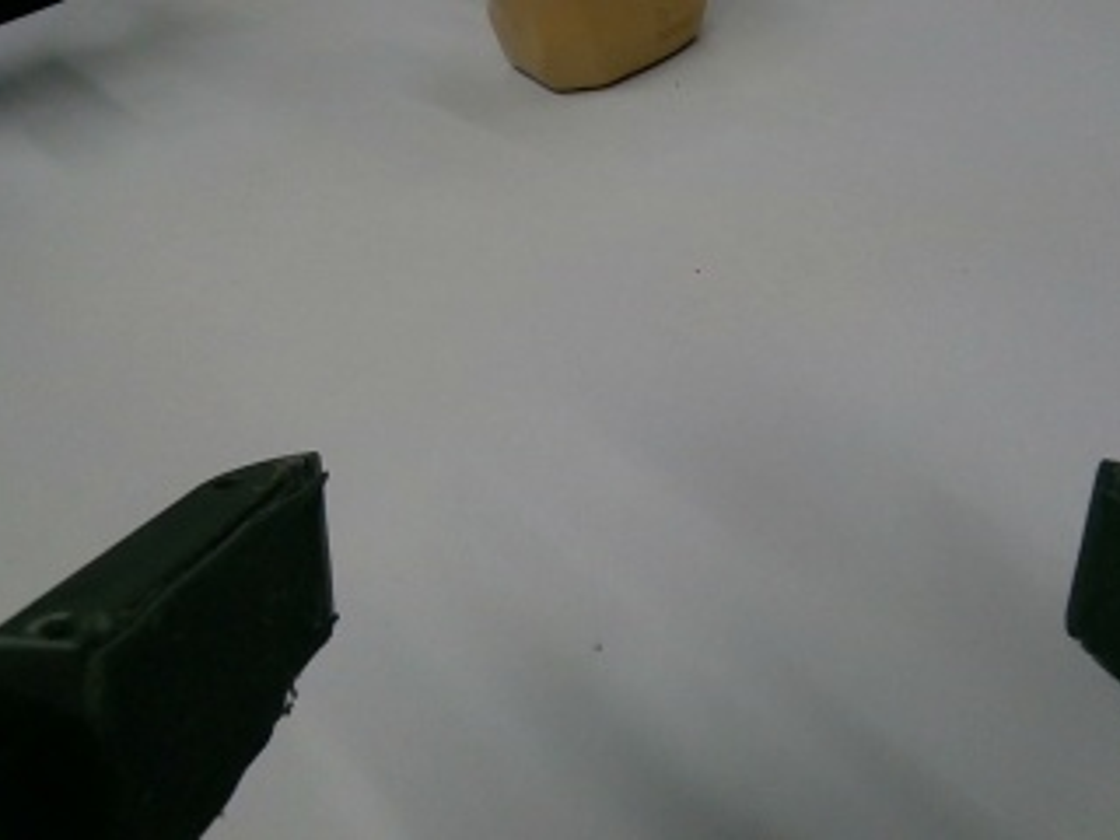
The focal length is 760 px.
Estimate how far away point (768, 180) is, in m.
0.234
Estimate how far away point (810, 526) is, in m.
0.155
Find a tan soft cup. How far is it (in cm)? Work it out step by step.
Location: (579, 43)
Endpoints: (502, 45), (687, 45)
Size in pixels = 687 - 502 = 185 px
True size ≈ 7.3 cm
Depth = focal length * true size / size in pixels = 760 * 7.3 / 185 = 30.0 cm
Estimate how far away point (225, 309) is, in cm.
24.6
